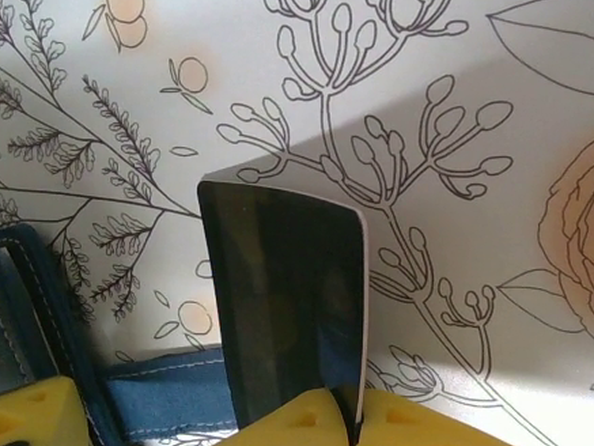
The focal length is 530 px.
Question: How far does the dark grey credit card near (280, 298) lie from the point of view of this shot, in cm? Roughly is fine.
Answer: 11 cm.

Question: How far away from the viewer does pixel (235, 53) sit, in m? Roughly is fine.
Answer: 0.10 m.

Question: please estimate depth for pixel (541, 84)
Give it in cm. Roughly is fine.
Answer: 8 cm.

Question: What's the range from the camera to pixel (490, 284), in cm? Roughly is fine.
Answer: 9 cm.

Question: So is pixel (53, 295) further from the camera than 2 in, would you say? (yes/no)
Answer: Yes.

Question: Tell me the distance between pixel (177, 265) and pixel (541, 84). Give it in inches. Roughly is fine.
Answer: 3 in.

